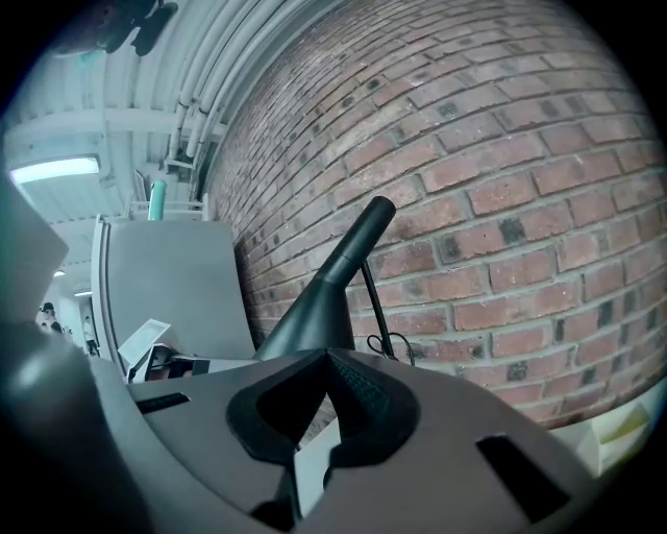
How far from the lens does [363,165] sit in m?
0.289

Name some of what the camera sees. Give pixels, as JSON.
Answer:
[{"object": "rough red brick wall", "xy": [500, 156]}]

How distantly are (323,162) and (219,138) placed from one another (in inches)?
60.50

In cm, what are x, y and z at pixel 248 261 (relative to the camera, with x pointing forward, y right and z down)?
(65.8, -37.3, -3.3)

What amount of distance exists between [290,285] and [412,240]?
0.360 meters

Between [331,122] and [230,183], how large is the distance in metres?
0.769

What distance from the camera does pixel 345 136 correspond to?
30.4cm

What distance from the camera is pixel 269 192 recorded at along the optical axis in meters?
0.510

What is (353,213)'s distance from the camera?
1.038 feet

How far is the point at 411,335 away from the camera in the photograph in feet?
0.862

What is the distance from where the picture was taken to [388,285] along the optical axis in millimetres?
286

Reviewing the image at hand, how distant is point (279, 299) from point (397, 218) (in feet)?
1.435

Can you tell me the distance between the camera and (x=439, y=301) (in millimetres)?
231

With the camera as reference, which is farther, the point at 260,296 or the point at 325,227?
the point at 260,296

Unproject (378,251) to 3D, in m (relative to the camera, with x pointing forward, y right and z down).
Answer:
(0.292, 0.089, -0.032)

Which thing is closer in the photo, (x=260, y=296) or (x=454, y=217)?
(x=454, y=217)

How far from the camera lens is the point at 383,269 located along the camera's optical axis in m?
0.289
